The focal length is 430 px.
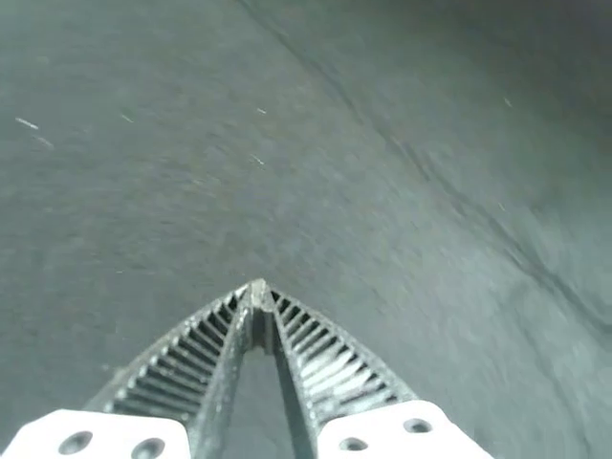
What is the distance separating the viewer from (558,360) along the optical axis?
0.185m

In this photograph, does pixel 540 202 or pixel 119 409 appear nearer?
pixel 119 409

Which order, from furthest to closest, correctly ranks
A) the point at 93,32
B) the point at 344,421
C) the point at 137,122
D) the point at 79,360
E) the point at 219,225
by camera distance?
the point at 93,32 > the point at 137,122 > the point at 219,225 > the point at 79,360 > the point at 344,421

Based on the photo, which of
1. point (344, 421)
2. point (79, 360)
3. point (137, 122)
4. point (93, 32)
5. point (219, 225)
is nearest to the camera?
point (344, 421)

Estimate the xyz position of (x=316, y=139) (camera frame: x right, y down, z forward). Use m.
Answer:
(0.006, -0.050, 0.242)

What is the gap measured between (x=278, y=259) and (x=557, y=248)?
0.138 m

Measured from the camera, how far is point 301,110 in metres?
0.253

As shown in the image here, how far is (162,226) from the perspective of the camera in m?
0.207

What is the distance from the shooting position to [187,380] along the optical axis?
0.290 ft

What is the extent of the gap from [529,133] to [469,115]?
0.036 m

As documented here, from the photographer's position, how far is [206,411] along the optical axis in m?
0.081

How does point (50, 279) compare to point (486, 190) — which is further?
point (486, 190)

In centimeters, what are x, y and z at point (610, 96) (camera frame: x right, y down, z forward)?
(19.5, -8.6, 27.7)

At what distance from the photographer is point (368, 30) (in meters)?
0.297

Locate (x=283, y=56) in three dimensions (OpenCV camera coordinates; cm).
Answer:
(-1.5, -11.0, 27.7)

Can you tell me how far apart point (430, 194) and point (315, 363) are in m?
0.155

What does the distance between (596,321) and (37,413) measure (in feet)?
0.773

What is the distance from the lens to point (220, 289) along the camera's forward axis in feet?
0.631

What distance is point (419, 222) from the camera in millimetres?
217

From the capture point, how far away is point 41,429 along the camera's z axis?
0.074 metres

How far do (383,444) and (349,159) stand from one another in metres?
0.181

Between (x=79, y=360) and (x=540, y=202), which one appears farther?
(x=540, y=202)

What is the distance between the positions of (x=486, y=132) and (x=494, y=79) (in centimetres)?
4.9
